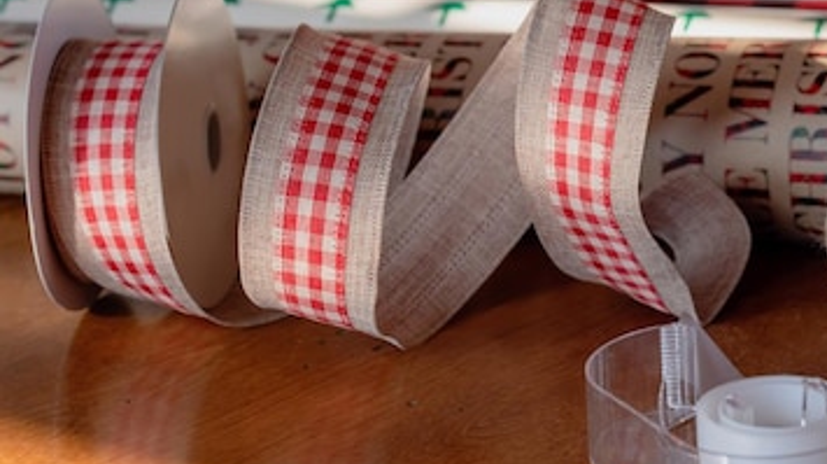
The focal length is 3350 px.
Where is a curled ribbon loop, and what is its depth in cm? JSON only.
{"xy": [371, 190], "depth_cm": 85.6}
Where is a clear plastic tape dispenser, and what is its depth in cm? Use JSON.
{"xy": [751, 444], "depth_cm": 76.1}
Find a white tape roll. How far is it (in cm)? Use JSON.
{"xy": [779, 446], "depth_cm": 75.9}
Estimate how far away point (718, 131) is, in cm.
92.7
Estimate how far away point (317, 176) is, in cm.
85.6
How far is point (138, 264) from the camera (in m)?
0.869
